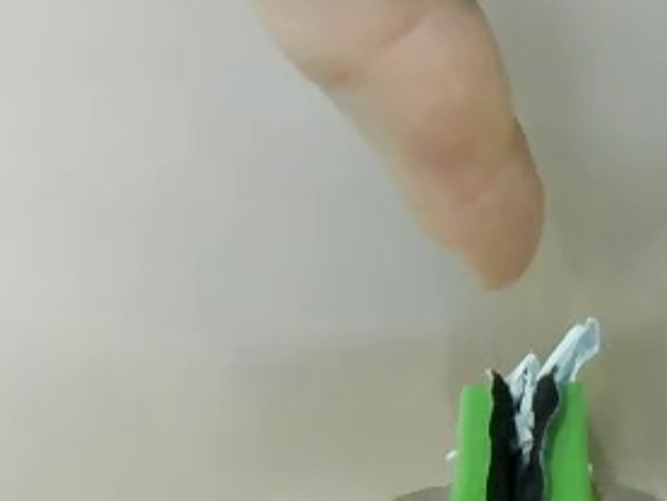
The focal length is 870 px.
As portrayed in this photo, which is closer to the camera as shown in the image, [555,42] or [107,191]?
[555,42]

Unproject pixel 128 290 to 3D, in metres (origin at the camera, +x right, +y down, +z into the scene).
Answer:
(-0.045, 0.009, 0.190)

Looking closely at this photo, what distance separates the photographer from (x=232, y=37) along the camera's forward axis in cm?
17.3

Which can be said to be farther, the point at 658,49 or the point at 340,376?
the point at 340,376

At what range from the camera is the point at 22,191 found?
0.192 metres

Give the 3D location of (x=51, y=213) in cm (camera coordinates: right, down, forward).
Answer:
(-6.4, -0.8, 19.1)

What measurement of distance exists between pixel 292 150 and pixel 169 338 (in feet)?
0.166

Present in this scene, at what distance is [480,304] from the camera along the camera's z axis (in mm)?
171

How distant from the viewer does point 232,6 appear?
0.172 meters

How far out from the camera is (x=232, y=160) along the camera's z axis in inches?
7.01

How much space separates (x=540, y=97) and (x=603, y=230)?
2.8 centimetres

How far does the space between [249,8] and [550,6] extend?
0.195ft

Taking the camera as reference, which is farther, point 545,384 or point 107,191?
point 107,191

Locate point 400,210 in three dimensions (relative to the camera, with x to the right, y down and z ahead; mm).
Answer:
(13, -8, 171)

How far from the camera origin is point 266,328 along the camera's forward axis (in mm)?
184

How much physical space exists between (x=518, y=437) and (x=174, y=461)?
8.9 centimetres

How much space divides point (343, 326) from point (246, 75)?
5.4cm

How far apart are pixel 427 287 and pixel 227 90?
57 mm

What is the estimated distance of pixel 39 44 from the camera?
0.184 m

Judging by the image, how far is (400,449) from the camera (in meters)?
0.182

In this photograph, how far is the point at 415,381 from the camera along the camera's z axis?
7.01 inches
